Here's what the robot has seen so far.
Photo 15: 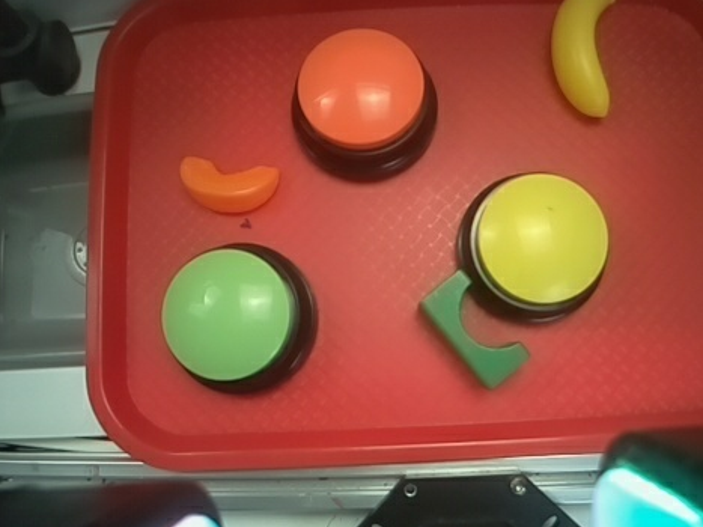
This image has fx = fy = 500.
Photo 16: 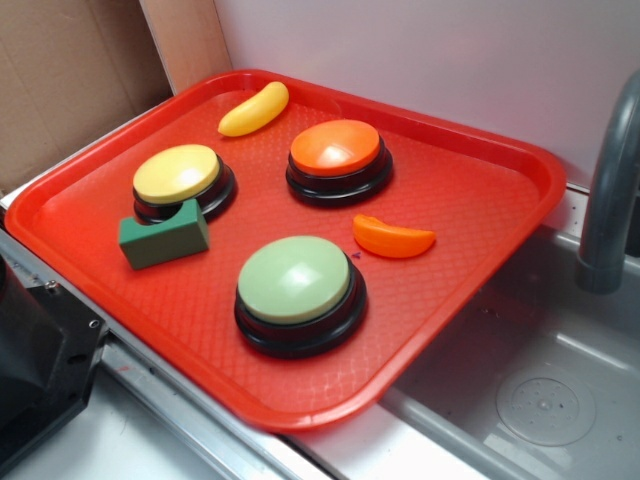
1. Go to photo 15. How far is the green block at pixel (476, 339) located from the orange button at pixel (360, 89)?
approximately 156mm
